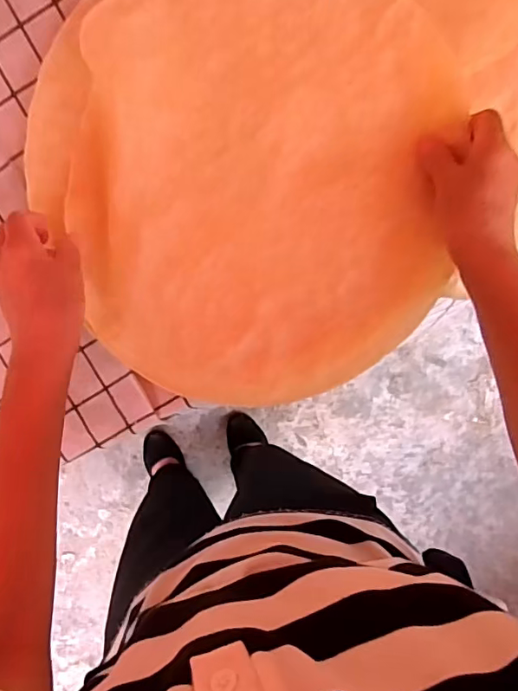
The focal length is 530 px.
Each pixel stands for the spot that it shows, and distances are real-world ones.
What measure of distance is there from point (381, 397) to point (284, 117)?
2.848 feet

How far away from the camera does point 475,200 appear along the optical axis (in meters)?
0.424

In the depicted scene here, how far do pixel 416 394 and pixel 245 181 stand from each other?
89.3cm

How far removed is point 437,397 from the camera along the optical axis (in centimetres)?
123.5

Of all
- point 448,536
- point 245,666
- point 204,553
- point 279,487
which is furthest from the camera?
point 448,536

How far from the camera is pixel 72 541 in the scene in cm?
122.2

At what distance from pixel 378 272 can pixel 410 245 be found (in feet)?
0.102

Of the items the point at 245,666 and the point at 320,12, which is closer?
the point at 245,666

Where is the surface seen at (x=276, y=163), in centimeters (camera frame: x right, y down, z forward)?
(1.1, -14.7, 47.7)

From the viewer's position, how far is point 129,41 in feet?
1.480

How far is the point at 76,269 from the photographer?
15.33 inches

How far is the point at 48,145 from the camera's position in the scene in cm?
45.9

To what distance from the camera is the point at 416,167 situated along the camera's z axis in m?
0.472

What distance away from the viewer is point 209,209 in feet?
1.544

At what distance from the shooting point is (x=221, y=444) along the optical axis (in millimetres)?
1211

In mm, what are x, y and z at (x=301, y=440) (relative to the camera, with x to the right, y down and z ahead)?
(97, 228, 1231)

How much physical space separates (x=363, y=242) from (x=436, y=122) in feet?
0.333

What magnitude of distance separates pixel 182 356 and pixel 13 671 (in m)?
0.280

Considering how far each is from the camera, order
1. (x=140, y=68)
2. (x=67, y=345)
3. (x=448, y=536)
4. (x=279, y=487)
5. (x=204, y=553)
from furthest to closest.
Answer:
1. (x=448, y=536)
2. (x=279, y=487)
3. (x=140, y=68)
4. (x=204, y=553)
5. (x=67, y=345)

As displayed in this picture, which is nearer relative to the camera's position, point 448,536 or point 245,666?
point 245,666

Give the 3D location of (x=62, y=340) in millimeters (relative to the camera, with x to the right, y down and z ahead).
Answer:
(-135, -2, 354)

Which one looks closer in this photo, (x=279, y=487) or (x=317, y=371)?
(x=317, y=371)

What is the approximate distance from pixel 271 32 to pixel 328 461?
36.99 inches
